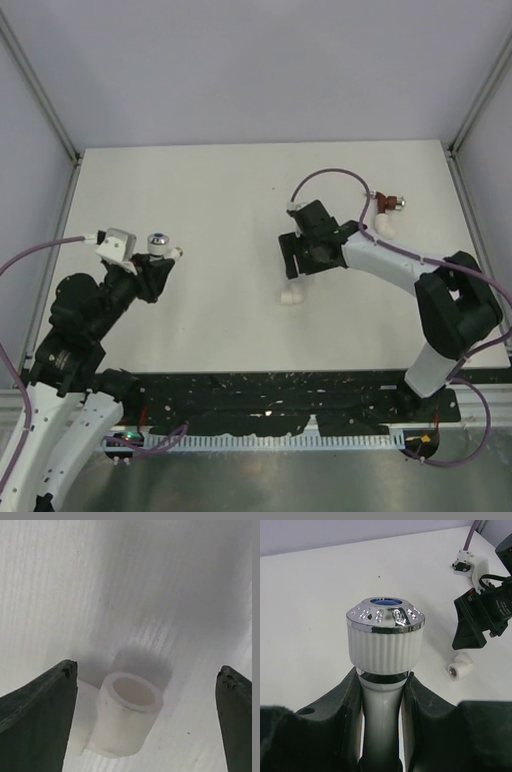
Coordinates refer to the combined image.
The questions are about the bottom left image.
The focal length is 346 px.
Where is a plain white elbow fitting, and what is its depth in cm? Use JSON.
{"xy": [124, 714], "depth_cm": 16.8}
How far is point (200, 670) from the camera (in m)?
0.187
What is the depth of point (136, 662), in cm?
19.1
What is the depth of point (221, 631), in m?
0.177
